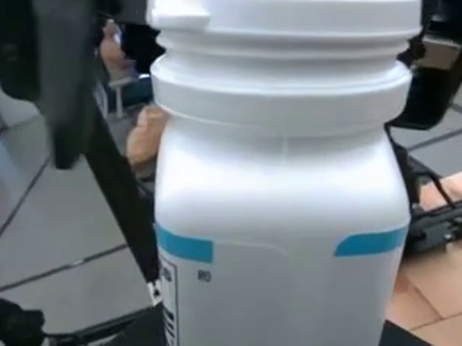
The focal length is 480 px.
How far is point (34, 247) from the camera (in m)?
3.560
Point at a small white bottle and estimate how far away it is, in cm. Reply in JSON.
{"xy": [282, 82], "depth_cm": 5.7}
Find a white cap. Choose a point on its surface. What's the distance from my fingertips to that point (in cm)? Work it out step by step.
Where the fingertips would meet: pixel (262, 316), depth ≈ 10.9 cm
White cap: pixel (334, 12), depth ≈ 5.4 cm
Forward = object depth - fingertip depth = 5.4 - 10.9 = -5.5 cm
Right of the fingertips ≈ 0.3 cm
Down from the fingertips ≈ -4.4 cm
Total distance = √(forward² + right² + down²) = √((-5.5)² + 0.3² + (-4.4)²) = 7.0 cm
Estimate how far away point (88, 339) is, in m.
0.783
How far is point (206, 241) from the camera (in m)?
0.063
